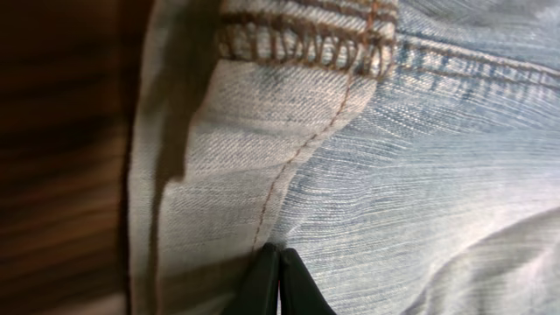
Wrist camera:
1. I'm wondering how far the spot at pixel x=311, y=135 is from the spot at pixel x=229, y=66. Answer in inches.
Roughly 1.3 in
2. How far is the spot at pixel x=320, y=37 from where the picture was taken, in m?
Roughly 0.080 m
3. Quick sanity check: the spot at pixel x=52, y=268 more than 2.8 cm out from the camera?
Yes
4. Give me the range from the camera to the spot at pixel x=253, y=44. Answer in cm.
Roughly 7.5 cm
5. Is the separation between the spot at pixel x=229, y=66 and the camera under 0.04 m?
No
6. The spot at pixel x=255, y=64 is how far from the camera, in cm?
Roughly 7.6 cm
